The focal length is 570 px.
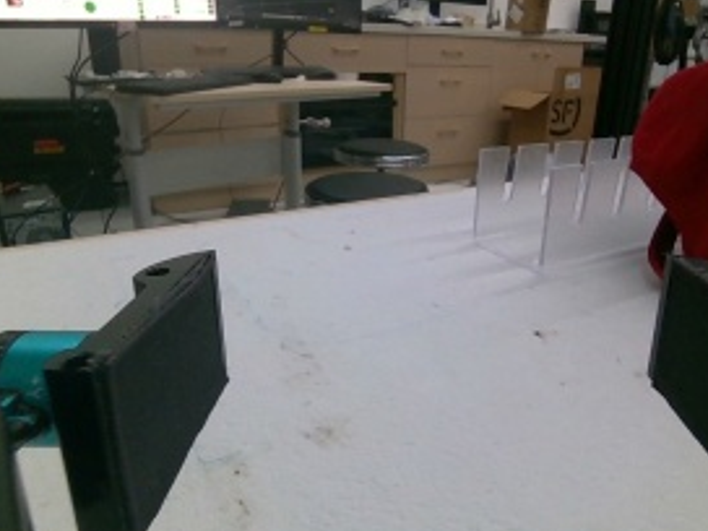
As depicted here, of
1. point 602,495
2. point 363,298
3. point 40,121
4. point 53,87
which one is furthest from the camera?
point 53,87

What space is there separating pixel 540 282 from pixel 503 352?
0.093 meters

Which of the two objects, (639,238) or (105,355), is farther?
(639,238)

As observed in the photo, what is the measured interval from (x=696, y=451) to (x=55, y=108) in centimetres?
266.3

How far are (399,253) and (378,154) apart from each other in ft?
4.721

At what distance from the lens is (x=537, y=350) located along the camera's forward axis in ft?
0.876

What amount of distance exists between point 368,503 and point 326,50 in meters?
2.625

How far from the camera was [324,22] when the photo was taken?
191.9 centimetres

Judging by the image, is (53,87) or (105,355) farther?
(53,87)

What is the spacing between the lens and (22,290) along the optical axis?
1.075 feet

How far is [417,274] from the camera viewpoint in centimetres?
35.1

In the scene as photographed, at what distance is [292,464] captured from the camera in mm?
196

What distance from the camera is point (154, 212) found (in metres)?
2.576

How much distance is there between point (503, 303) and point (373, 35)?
2580 millimetres

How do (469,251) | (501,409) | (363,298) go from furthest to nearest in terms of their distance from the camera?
(469,251) > (363,298) > (501,409)

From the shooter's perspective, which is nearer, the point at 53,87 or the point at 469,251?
the point at 469,251

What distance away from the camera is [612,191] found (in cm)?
36.3

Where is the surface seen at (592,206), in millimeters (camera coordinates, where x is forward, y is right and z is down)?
(358, 155, -38)

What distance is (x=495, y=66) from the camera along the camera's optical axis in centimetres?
302.9

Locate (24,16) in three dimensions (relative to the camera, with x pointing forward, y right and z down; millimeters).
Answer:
(1430, -817, -619)

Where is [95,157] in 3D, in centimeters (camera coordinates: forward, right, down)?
(249.6, -111.9, -46.9)

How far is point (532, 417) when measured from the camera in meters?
0.219

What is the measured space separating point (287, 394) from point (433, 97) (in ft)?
9.486
